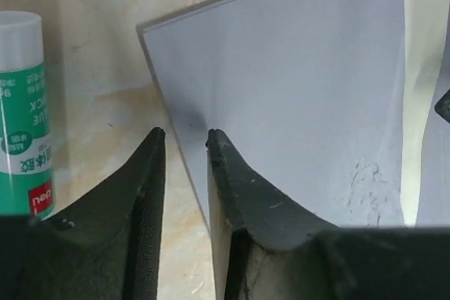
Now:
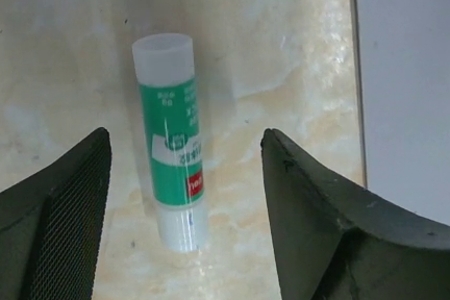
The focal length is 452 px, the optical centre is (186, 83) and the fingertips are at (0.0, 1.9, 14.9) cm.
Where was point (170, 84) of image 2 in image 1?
[8, 69]
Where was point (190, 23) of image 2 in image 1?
[41, 1]
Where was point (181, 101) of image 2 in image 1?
[23, 92]
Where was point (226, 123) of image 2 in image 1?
[85, 125]
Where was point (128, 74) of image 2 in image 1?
out of view
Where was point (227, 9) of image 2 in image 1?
out of view
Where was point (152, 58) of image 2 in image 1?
out of view
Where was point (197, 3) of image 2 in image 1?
out of view
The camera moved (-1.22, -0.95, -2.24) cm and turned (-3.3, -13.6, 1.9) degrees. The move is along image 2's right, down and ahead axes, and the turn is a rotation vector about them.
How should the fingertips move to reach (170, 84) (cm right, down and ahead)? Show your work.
Match in image 1: (8, 69)
Lens distortion: small
Corrected for the turn = (8, 69) rotated by (3.3, 13.6, -1.9) degrees = (122, 48)
Disparity in x = 122 − 170 = -48 px
Pixels from centre = 122 − 186 = -64 px
Depth = (focal length × move right − pixels from centre × move ahead) / disparity = (452 × (-1.22) − (-64) × (-2.24)) / (-48) = (-551.44 − 143.36) / (-48) = -694.8 / (-48) = 14.5 cm
Right of the camera = (x − centre x) × depth / focal length = (170 − 186) × 14.5 / 452 = -0.5 cm
Down from the camera = (y − centre y) × depth / focal length = (84 − 83) × 14.5 / 452 = 0.0 cm
From the fingertips = (right, down, depth) − fingertips = (-0.5, 0.0, 14.5) − (0.0, 1.9, 14.9) = (-0.5, -1.9, -0.4) cm
Would the fingertips close on that exact spot? maybe
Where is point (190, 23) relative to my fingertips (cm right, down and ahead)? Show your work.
Match in image 1: (41, 1)
Lens distortion: small
Corrected for the turn = (41, 1) rotated by (3.3, 13.6, -1.9) degrees = (149, -19)
Disparity in y = -19 − 23 = -42 px
Pixels from centre = -19 − 83 = -102 px
Depth = (focal length × move down − pixels from centre × move ahead) / disparity = (452 × (-0.95) − (-102) × (-2.24)) / (-42) = (-429.4 − 228.48) / (-42) = -657.88 / (-42) = 15.7 cm
Right of the camera = (x − centre x) × depth / focal length = (190 − 186) × 15.7 / 452 = 0.1 cm
Down from the camera = (y − centre y) × depth / focal length = (23 − 83) × 15.7 / 452 = -2.1 cm
From the fingertips = (right, down, depth) − fingertips = (0.1, -2.1, 15.7) − (0.0, 1.9, 14.9) = (0.1, -4.0, 0.8) cm
Would the fingertips close on that exact spot? no
